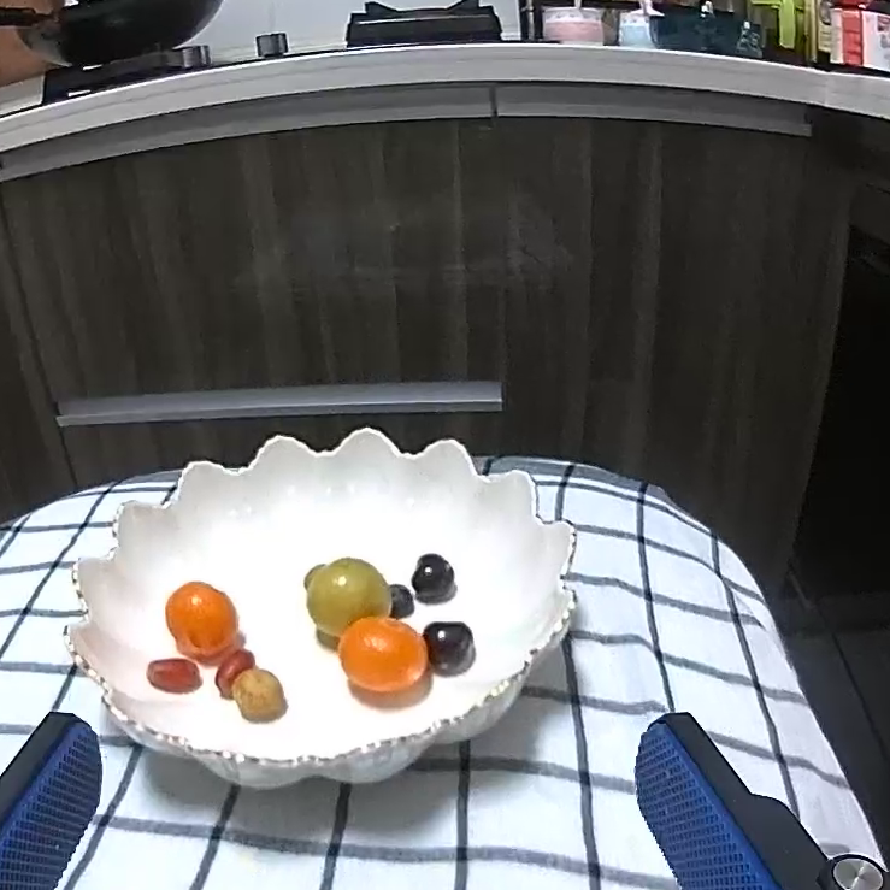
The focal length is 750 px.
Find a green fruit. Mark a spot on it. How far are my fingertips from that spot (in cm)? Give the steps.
Where the fingertips would meet: pixel (373, 714), depth ~ 12.9 cm
Green fruit: pixel (341, 593), depth ~ 40.8 cm
Ahead = object depth - fingertip depth = 40.8 - 12.9 = 27.9 cm
Right of the fingertips ~ -1.5 cm
Down from the fingertips ~ 1.0 cm
Straight-line distance = sqrt(ahead**2 + right**2 + down**2) = sqrt(27.9**2 + (-1.5)**2 + 1.0**2) = 28.0 cm
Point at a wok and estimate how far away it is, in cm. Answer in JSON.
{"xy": [113, 28], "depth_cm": 81.7}
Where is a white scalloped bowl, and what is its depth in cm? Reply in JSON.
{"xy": [253, 528], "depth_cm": 50.4}
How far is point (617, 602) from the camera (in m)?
0.438
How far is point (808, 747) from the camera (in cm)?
31.8
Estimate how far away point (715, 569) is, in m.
0.454
